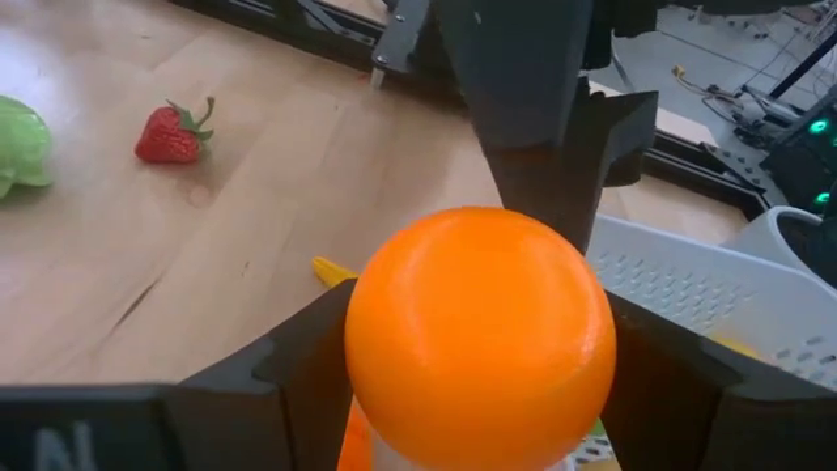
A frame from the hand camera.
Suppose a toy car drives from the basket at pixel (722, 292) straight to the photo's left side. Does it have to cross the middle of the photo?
yes

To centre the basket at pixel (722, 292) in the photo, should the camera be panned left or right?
right

